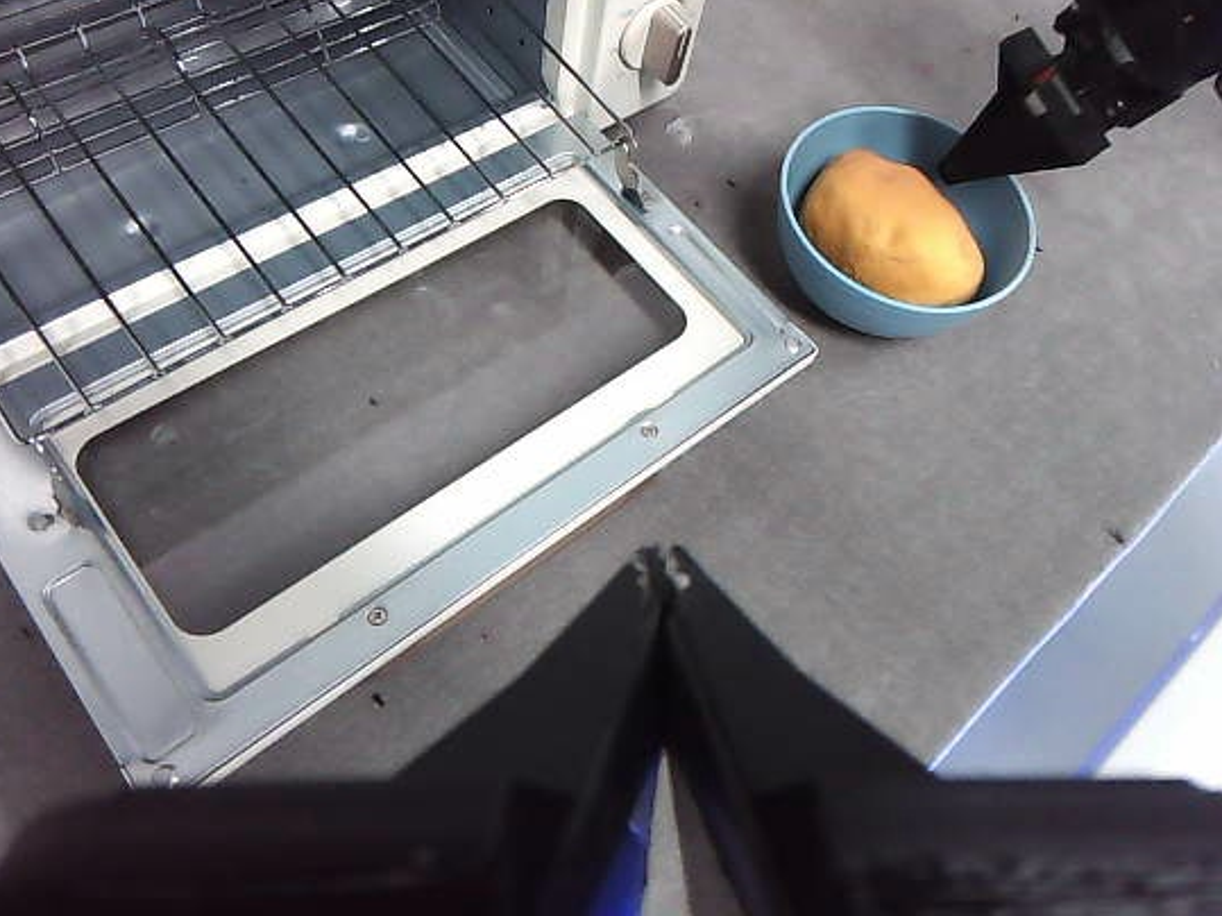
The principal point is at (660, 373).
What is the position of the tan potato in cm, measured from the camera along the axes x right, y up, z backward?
(9.8, 7.0, -46.4)
